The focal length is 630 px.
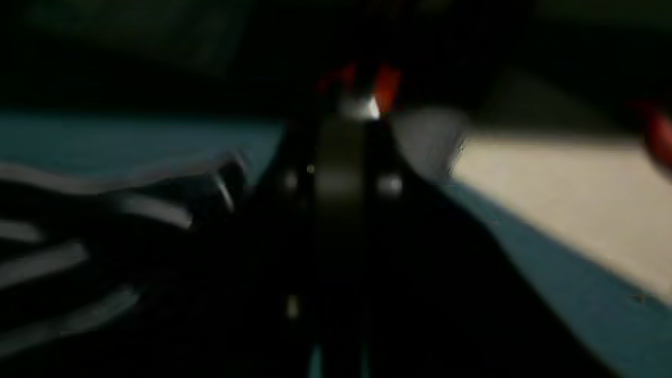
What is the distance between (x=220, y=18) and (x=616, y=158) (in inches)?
8.49

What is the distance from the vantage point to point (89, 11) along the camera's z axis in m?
0.336

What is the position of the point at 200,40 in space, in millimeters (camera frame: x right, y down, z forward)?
(-71, -78, 332)

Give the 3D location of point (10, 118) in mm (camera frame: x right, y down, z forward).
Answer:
(-156, -34, 306)

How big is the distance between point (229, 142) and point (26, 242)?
99 millimetres

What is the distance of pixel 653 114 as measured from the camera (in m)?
0.303

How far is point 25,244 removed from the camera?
0.251 meters

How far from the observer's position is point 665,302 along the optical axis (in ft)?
0.896

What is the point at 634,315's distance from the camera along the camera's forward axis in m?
0.272

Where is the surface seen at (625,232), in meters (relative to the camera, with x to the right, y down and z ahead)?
(0.135, 0.020, 0.286)

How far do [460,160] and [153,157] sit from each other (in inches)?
5.77

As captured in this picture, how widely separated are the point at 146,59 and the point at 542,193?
0.209 metres

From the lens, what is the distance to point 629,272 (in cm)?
27.8

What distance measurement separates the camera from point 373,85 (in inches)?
12.28

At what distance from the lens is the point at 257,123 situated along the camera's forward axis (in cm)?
30.9

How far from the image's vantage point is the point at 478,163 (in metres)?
0.300

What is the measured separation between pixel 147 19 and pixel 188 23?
22 mm

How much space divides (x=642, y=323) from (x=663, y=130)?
93 millimetres
